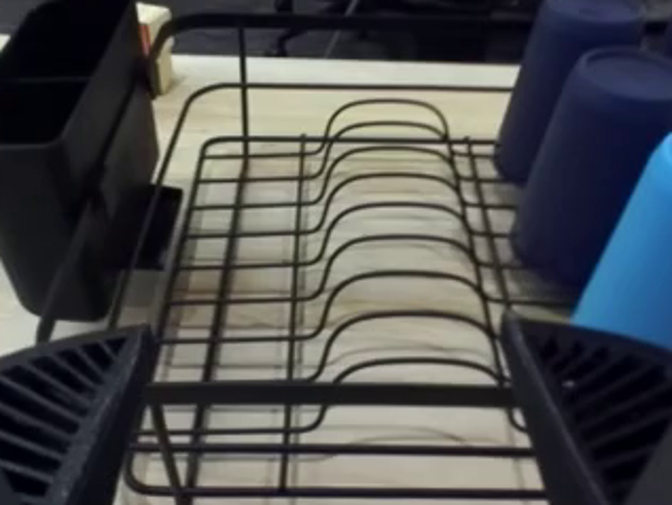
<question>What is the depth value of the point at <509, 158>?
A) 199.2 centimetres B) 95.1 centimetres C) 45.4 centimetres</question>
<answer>C) 45.4 centimetres</answer>
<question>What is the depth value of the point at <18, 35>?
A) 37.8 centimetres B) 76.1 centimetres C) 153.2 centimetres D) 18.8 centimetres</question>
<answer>A) 37.8 centimetres</answer>
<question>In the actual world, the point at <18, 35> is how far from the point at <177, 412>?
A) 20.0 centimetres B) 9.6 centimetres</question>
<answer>A) 20.0 centimetres</answer>
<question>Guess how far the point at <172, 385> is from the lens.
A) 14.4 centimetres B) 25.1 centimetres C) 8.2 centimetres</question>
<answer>B) 25.1 centimetres</answer>
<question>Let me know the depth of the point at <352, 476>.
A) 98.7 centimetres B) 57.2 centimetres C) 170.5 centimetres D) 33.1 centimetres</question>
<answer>D) 33.1 centimetres</answer>
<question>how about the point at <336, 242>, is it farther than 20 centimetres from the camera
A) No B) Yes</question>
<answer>B) Yes</answer>
